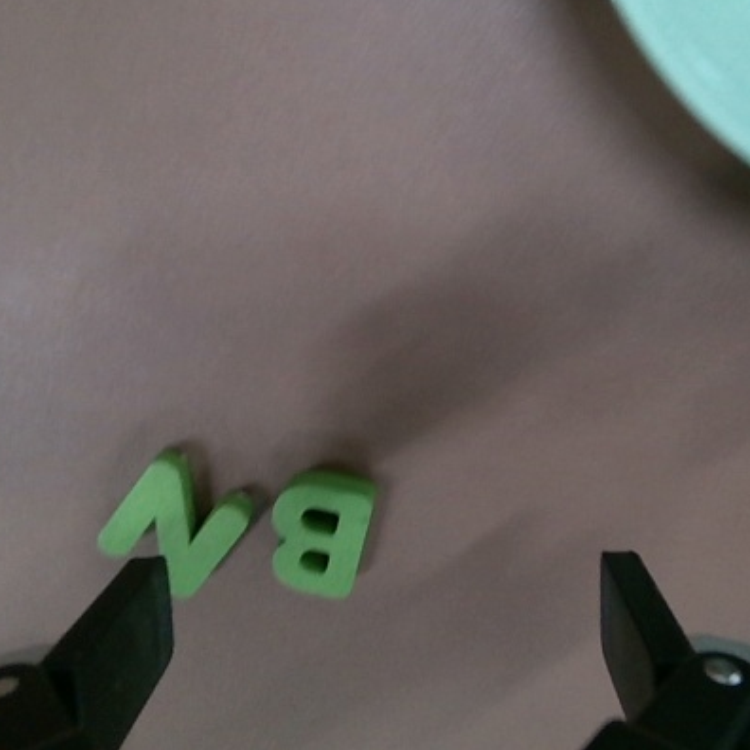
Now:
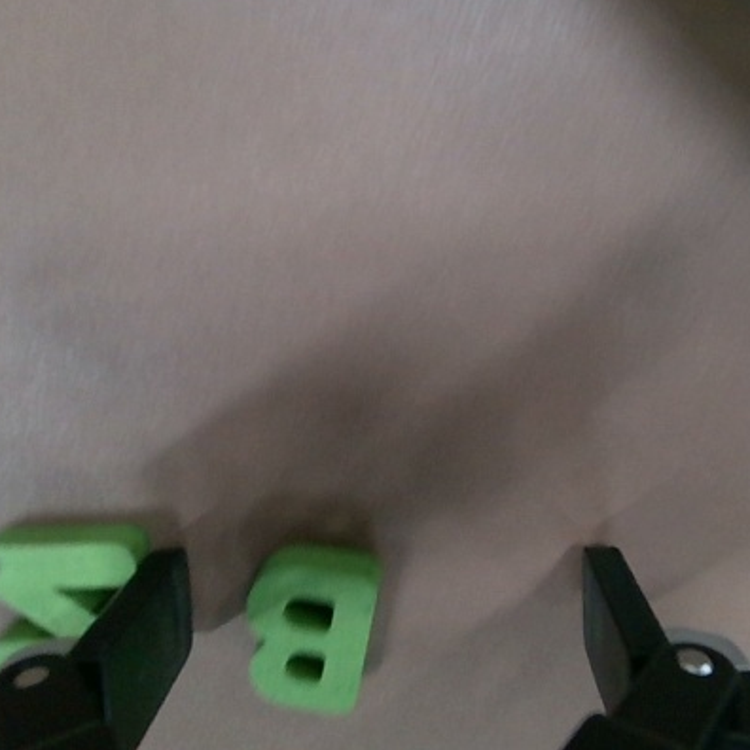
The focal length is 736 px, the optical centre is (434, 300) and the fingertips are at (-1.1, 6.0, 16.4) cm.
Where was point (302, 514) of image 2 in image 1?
[320, 444]
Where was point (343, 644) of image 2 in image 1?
[344, 546]
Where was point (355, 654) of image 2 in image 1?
[353, 553]
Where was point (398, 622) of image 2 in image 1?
[389, 529]
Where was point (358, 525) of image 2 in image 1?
[362, 456]
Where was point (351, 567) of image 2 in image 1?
[354, 488]
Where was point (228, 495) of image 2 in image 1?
[264, 428]
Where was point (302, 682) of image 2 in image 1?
[311, 572]
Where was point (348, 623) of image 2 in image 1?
[349, 530]
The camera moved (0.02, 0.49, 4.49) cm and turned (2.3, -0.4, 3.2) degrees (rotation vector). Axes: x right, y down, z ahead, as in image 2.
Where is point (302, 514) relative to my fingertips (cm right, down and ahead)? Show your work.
Match in image 1: (320, 444)
Lens distortion: small
Without the rotation = (320, 444) rotated by (-2.3, 0.4, -3.2) degrees = (333, 481)
Shift in y = 481 − 514 = -33 px
Pixels from centre = 481 − 300 = 181 px
Depth = (focal length × move down − pixels from centre × move ahead) / shift = (736 × 0.49 − 181 × 4.49) / (-33) = (360.64 − 812.69) / (-33) = -452.05 / (-33) = 13.7 cm
Right of the camera = (x − centre x) × depth / focal length = (302 − 434) × 13.7 / 736 = -2.5 cm
Down from the camera = (y − centre y) × depth / focal length = (514 − 300) × 13.7 / 736 = 4.0 cm
Offset = (right, down, depth) − fingertips = (-2.5, 4.0, 13.7) − (-1.1, 6.0, 16.4) = (-1.4, -2.0, -2.7) cm
Would the fingertips close on that exact spot? no
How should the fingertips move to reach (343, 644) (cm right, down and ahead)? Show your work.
Match in image 1: (344, 546)
Lens distortion: small
Without the rotation = (344, 546) rotated by (-2.3, 0.4, -3.2) degrees = (363, 584)
Shift in y = 584 − 644 = -60 px
Pixels from centre = 584 − 300 = 284 px
Depth = (focal length × move down − pixels from centre × move ahead) / shift = (736 × 0.49 − 284 × 4.49) / (-60) = (360.64 − 1275.16) / (-60) = -914.52 / (-60) = 15.2 cm
Right of the camera = (x − centre x) × depth / focal length = (343 − 434) × 15.2 / 736 = -1.9 cm
Down from the camera = (y − centre y) × depth / focal length = (644 − 300) × 15.2 / 736 = 7.1 cm
Offset = (right, down, depth) − fingertips = (-1.9, 7.1, 15.2) − (-1.1, 6.0, 16.4) = (-0.8, 1.1, -1.2) cm
Would the fingertips close on that exact spot? maybe
